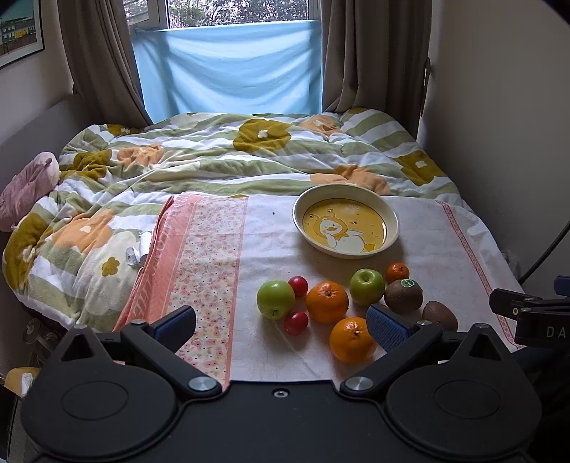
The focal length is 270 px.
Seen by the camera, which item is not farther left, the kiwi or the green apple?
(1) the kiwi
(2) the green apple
1

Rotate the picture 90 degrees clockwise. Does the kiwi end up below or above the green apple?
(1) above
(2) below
2

